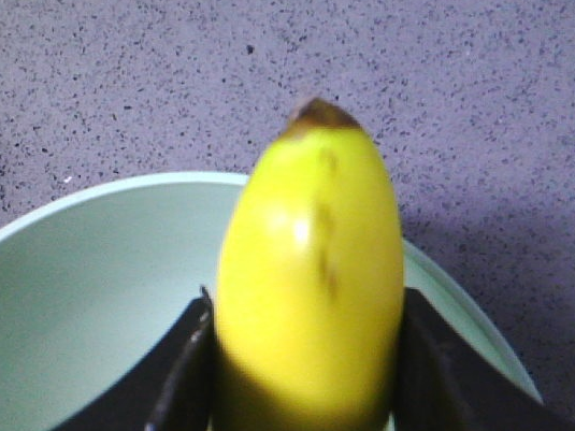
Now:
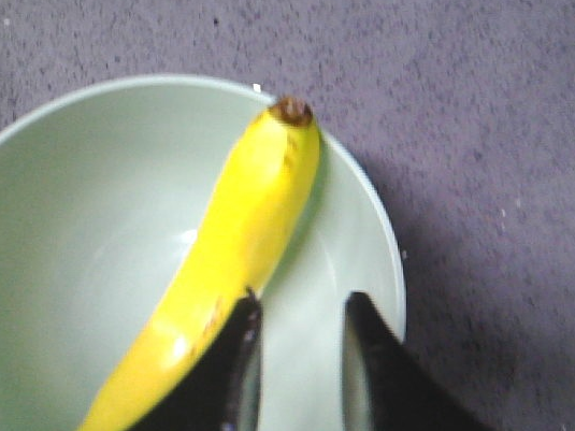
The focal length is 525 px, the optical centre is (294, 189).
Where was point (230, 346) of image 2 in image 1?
on the gripper
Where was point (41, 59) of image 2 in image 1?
[34, 113]
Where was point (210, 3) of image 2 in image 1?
[241, 25]
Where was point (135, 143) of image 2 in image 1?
[141, 257]
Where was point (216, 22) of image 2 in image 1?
[251, 49]
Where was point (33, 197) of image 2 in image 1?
[4, 341]
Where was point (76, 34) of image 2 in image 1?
[76, 77]
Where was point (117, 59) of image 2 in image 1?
[127, 107]
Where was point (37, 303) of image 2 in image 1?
out of view
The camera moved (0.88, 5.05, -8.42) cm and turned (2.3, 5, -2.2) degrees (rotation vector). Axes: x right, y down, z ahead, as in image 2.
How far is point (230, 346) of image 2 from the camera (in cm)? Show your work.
In image 1: it moves with the camera, so can't triangulate
Estimated depth ≈ 9.0 cm
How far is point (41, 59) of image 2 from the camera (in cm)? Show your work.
In image 1: (34, 113)
Lens distortion: small
Corrected for the turn = (34, 113) rotated by (-2.3, -5, 2.2) degrees = (-21, 120)
Shift in x = -21 - 41 = -62 px
Pixels from centre = -21 - 294 = -315 px
Depth = (focal length · move right - pixels from centre · move ahead) / shift = (525 · 0.88 - (-315) · (-8.42)) / (-62) = (462 - 2652.3) / (-62) = -2190.3 / (-62) = 35.3 cm
